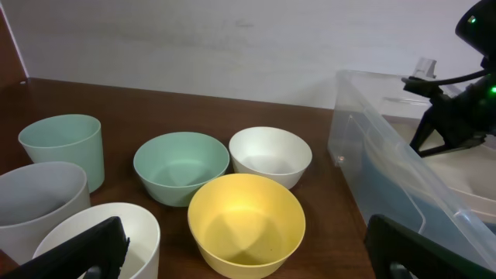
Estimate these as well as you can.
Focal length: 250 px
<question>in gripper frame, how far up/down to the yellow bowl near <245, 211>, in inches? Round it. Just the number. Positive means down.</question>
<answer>6</answer>
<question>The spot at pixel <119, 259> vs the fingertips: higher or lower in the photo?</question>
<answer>lower</answer>
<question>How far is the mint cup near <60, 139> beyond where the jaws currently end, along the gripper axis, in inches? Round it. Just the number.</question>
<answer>8</answer>
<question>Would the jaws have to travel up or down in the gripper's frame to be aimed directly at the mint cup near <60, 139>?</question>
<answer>down</answer>
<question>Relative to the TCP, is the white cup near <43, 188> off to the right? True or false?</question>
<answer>false</answer>
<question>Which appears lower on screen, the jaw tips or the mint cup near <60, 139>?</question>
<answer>the jaw tips</answer>
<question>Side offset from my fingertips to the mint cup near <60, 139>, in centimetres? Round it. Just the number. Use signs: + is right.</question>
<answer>-24</answer>
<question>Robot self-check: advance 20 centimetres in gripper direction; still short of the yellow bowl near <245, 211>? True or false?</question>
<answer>false</answer>
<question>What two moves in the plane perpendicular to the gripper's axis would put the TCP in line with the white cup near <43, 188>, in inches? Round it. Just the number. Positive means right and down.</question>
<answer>[-8, 3]</answer>
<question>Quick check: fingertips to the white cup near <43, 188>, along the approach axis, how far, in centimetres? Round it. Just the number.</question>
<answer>12</answer>
